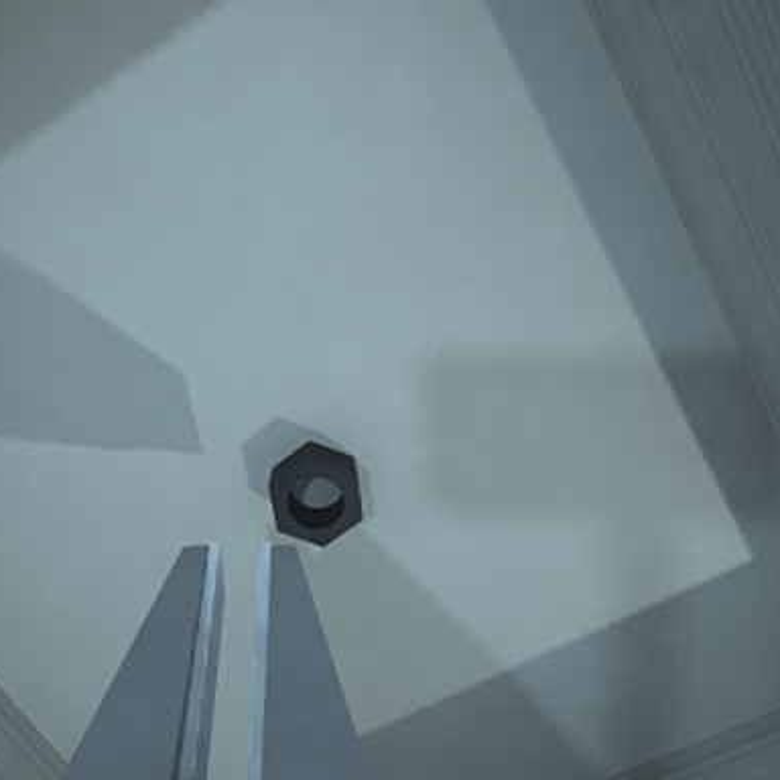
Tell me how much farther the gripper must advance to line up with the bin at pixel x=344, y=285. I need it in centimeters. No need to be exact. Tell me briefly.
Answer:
About 5 centimeters, forward only.
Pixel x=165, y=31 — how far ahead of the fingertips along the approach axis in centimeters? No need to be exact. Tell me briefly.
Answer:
Close to 6 centimeters.
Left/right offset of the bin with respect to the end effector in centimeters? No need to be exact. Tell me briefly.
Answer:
For the bin: 2 centimeters to the right.
